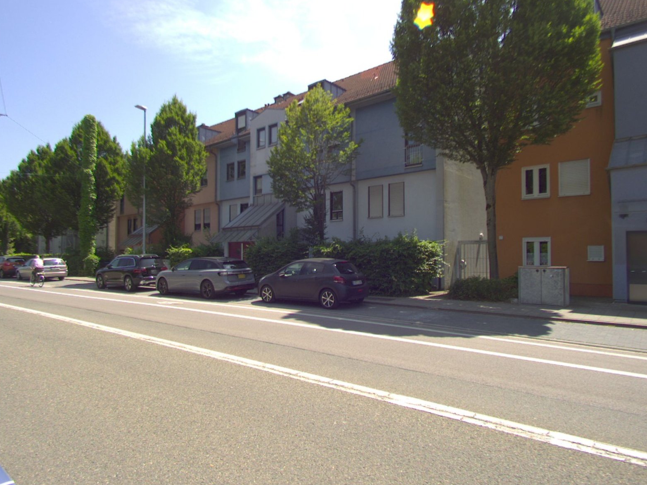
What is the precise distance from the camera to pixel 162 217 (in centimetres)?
2441

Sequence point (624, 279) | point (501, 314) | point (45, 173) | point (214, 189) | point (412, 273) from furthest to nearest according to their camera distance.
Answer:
point (45, 173)
point (214, 189)
point (412, 273)
point (624, 279)
point (501, 314)

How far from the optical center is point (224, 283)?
14860mm

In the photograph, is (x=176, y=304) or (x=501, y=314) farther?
(x=176, y=304)

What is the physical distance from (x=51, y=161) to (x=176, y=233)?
14041mm

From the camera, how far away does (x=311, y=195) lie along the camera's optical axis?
62.0ft

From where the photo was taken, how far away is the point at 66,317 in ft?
31.2

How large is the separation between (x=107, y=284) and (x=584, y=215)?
67.8 feet

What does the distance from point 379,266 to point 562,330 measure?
6571mm

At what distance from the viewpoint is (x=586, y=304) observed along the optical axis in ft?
41.1

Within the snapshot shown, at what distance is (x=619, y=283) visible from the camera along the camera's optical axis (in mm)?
14570

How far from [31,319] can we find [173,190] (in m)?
16.4

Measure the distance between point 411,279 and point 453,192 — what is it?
5655mm

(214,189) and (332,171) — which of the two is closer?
(332,171)

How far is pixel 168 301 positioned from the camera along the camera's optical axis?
14944 millimetres

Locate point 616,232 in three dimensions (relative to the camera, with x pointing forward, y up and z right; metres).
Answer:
(14.78, 0.34, 10.01)

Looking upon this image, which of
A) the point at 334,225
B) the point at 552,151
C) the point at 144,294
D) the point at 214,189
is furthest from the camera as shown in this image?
the point at 214,189

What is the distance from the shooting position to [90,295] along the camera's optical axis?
57.4ft

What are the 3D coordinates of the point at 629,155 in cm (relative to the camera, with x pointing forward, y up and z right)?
(1287, 251, 910)

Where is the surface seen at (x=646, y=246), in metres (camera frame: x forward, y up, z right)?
(12.28, -0.10, 9.14)

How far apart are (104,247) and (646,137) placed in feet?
134

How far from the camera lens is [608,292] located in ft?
48.7

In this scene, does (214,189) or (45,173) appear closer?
(214,189)
